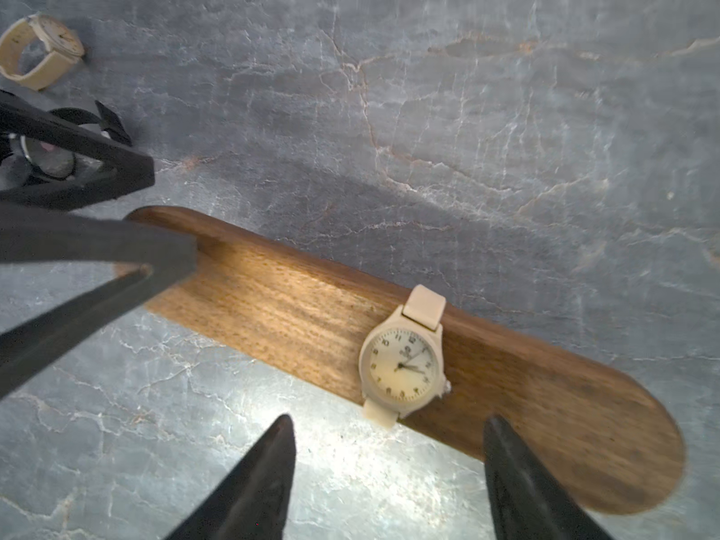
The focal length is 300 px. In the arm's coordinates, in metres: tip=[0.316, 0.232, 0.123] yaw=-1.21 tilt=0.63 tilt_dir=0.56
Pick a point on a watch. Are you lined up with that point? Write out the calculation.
Watch: pixel (401, 363)
Going straight down, the gripper lands at: (395, 414)
Offset right in the picture ≈ 0.003 m
Offset up in the picture ≈ 0.018 m
Picture right, in the arm's axes = (cos(yaw), sin(yaw)) = (cos(-1.21), sin(-1.21)) = (0.353, -0.936)
Picture up, in the arm's axes = (-sin(yaw), cos(yaw)) = (0.936, 0.353)
Move = offset right × picture right + offset up × picture up = 0.003 × (0.353, -0.936) + 0.018 × (0.936, 0.353) = (0.018, 0.004) m
Target = tip + move = (0.316, 0.232) + (0.018, 0.004) = (0.334, 0.236) m
Distance to move = √(0.018² + 0.004²) = 0.018 m
Lined up (within 0.02 m)? 0.018 < 0.02, so yes
